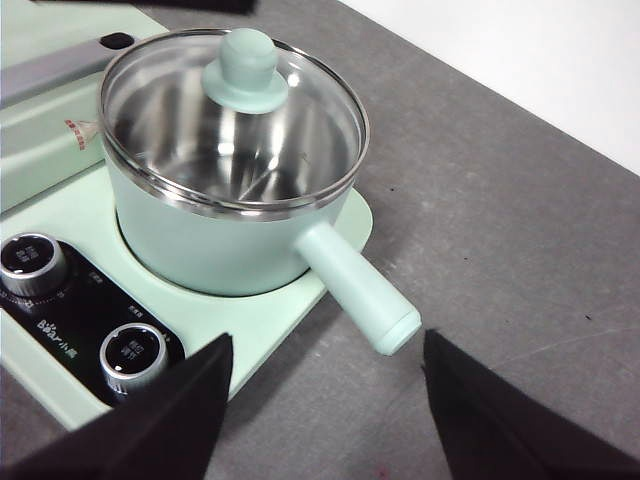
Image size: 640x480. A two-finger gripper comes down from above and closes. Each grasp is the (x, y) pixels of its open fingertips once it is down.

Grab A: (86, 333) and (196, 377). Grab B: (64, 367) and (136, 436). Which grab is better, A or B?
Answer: A

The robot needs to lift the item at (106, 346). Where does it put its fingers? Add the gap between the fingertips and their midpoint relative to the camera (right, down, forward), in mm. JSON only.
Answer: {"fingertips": [[103, 330], [177, 387]], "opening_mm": 54, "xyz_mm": [-104, 67, 251]}

